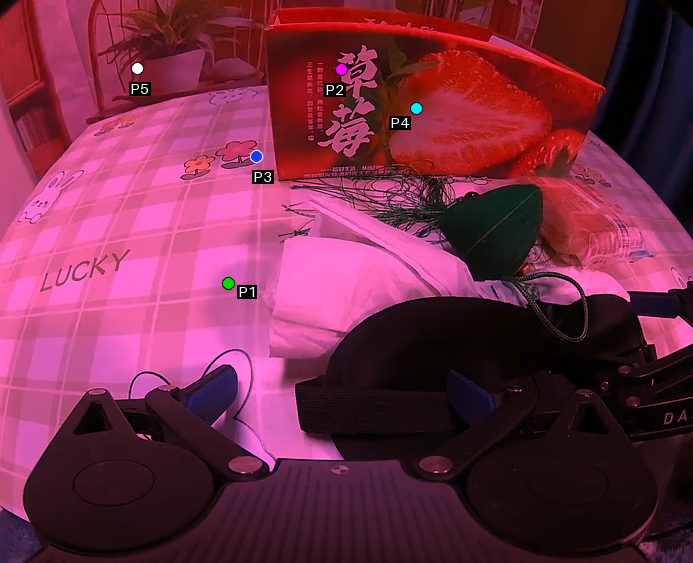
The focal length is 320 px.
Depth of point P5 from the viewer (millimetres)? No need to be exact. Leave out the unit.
420

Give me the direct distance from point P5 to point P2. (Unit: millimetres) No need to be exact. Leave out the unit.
562

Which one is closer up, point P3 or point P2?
point P2

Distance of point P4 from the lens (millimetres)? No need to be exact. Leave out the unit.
204

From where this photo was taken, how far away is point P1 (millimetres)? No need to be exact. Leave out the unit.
186

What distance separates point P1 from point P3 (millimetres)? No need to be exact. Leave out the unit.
146

